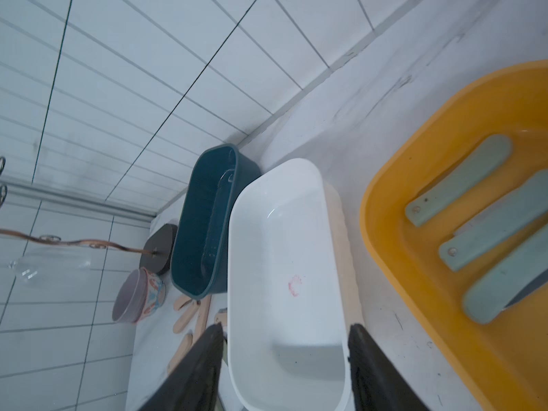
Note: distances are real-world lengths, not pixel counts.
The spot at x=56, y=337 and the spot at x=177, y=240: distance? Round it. approximately 18 inches
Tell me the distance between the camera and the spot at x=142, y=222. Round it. approximately 32 inches
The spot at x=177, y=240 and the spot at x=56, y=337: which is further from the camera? the spot at x=56, y=337
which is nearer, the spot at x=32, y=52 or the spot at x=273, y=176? the spot at x=273, y=176
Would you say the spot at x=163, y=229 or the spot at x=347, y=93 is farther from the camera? the spot at x=163, y=229
